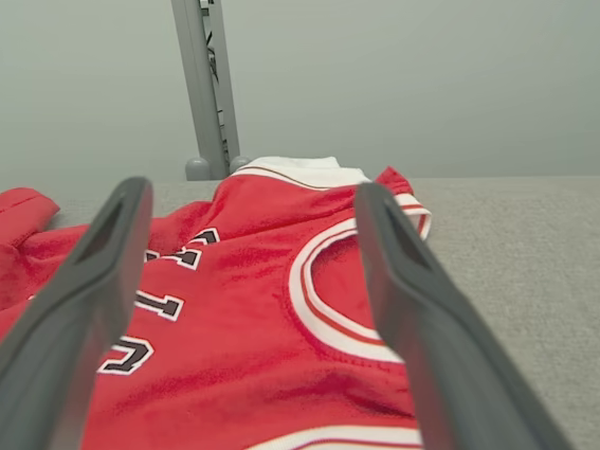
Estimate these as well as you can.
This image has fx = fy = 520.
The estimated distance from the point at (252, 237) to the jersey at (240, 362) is 4 inches.
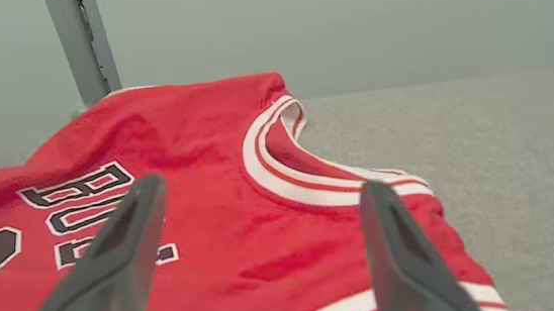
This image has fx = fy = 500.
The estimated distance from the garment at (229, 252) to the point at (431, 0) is 21 inches.
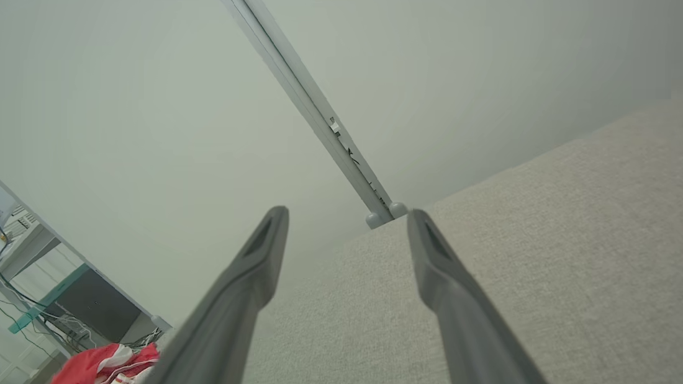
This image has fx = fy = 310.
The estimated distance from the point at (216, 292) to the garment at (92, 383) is 22 inches.
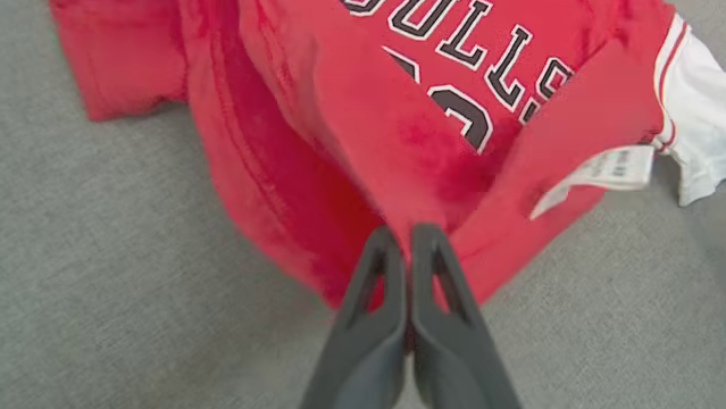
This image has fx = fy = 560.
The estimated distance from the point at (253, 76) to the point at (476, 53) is 6 inches.
